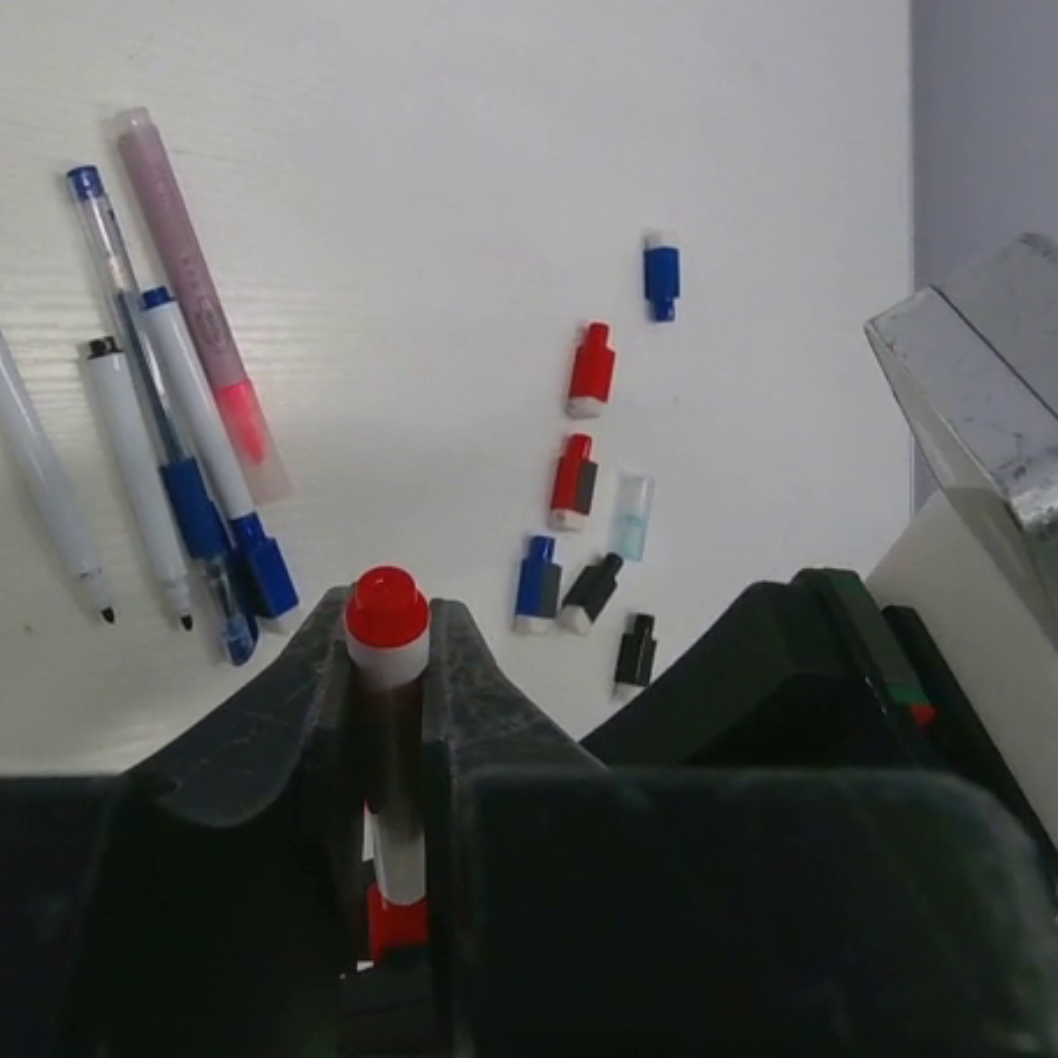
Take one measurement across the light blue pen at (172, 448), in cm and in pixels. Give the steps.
Actual size ≈ 14.8 cm
Opposite edges: (75, 168), (247, 661)
Apparent size = √((247 - 75)² + (661 - 168)²) = 522 px
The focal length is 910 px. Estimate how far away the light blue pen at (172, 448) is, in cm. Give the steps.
Depth = focal length × actual size / apparent size = 910 × 14.8 / 522 = 25.8 cm
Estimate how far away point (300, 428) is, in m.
0.296
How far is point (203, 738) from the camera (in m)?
0.088
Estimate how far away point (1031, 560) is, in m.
0.101
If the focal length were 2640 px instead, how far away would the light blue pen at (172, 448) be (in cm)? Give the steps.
Depth = focal length × actual size / apparent size = 2640 × 14.8 / 522 = 74.9 cm
